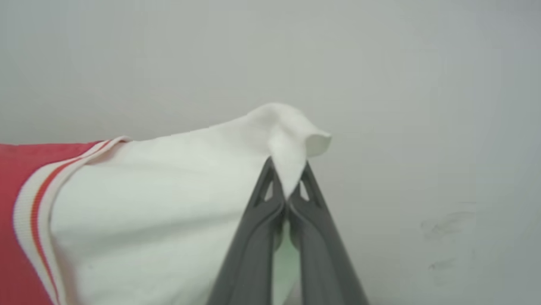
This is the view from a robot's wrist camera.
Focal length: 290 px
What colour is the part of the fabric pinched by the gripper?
White
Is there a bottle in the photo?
No, there is no bottle in view.
Answer this for the image: the surface at (x=189, y=73) closer to the camera than the surface at (x=417, y=180)? Yes or no?
Yes
the depth at the plain pale wall located at (x=440, y=54)? Don't use digits.
Thirty-six centimetres
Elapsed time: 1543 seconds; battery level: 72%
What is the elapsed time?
1543 seconds
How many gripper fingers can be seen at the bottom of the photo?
There are two gripper fingers.
